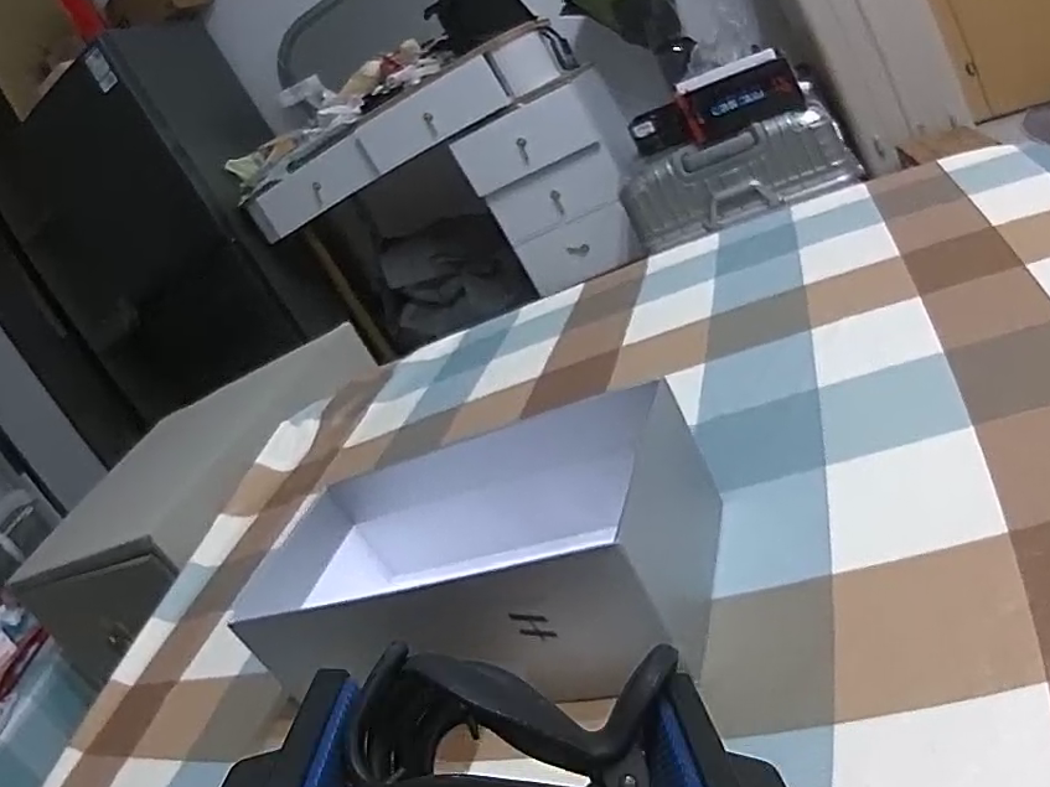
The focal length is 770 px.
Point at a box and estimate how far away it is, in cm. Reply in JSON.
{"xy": [579, 580], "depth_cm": 22.3}
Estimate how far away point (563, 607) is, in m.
0.232
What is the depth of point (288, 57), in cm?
200.7
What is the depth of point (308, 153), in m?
1.822
